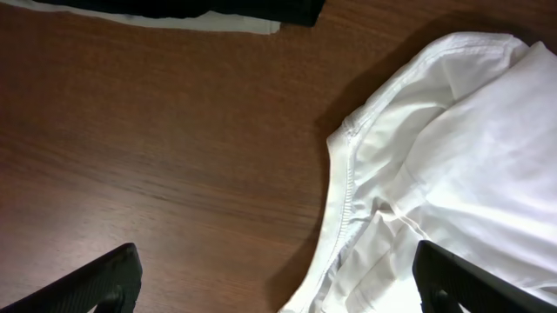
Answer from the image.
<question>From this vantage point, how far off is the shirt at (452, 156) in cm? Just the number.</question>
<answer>21.8</answer>
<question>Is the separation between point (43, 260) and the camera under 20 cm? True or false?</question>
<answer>false</answer>
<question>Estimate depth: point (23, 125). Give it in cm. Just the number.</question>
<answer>23.1</answer>
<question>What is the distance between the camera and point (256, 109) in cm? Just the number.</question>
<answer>21.8</answer>
